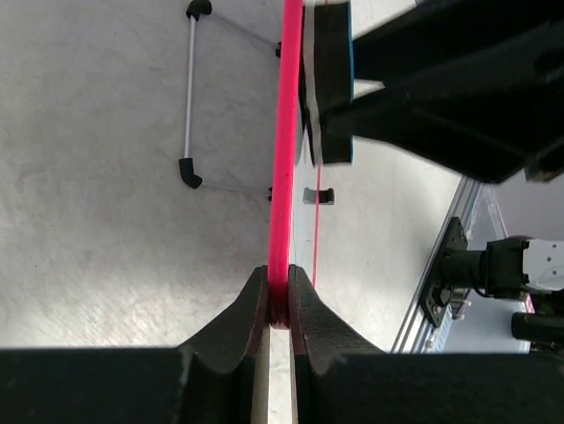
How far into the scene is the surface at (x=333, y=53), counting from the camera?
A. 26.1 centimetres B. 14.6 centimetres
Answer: B.
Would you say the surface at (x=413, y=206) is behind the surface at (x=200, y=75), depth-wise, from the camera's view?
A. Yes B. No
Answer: A.
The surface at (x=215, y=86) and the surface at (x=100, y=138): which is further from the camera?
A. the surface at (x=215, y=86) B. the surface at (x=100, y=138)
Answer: A.
